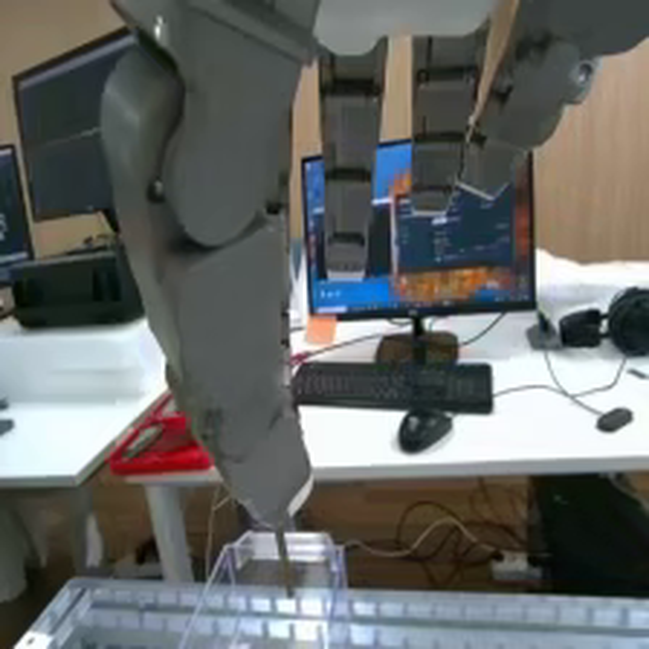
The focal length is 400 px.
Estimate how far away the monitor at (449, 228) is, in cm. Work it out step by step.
True span ≈ 54.0 cm
Endpoints: (304, 233), (533, 226)
Span in the image = √((533 − 304)² + (233 − 226)²) = 229 px
Distance = focal length × true span / span in the image = 400 × 54.0 / 229 = 94.3 cm
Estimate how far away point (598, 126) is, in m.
2.036
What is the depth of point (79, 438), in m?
0.859
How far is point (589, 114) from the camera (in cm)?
203.5
